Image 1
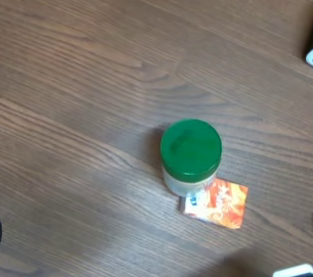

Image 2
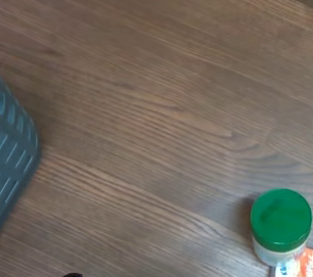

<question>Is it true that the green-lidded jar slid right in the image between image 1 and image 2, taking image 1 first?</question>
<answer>yes</answer>
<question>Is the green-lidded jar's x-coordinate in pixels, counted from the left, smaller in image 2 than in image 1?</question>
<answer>no</answer>
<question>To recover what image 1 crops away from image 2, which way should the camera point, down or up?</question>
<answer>up</answer>
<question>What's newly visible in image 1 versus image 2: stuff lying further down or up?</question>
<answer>down</answer>
